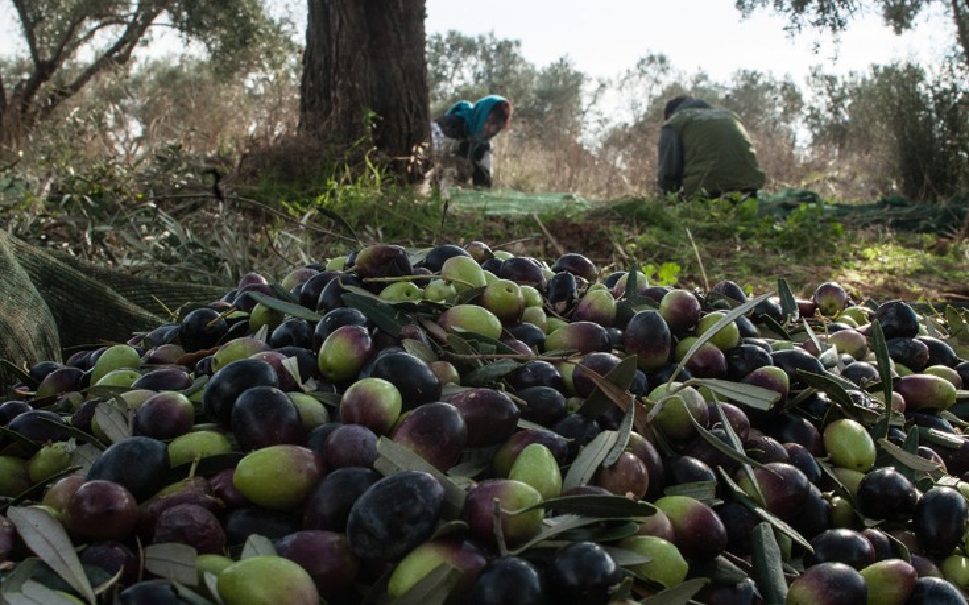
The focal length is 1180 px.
Range to the twig located at <699, 260>? I need it in mm. Answer in a sentence.
Judging by eye, the twig located at <699, 260> is 1070 mm from the camera.
How far from the camera would you say the spot at <475, 368> is? I need it in mm. Tell me briefly.
The spot at <475, 368> is at a depth of 794 mm.
Give the depth of the spot at <133, 414> relative to the camera. I need it in mm. Answer in a sentence.
The distance between the camera and the spot at <133, 414> comes out to 772 mm.
Give an estimate of the distance between the spot at <53, 224> and the twig located at <699, 260>. I need it in mm. Answer in a sentence.
The distance of the spot at <53, 224> from the twig located at <699, 260> is about 732 mm.
Out of the spot at <935, 407> and the spot at <53, 224>, which one is the farther away? Answer in a sentence.
Out of the spot at <935, 407> and the spot at <53, 224>, the one further from the camera is the spot at <53, 224>.
What is the distance between the spot at <133, 414> and the spot at <475, 368>, measured point to point? I need it in mm. Answer in a sentence.
The distance separating the spot at <133, 414> and the spot at <475, 368> is roughly 226 mm.
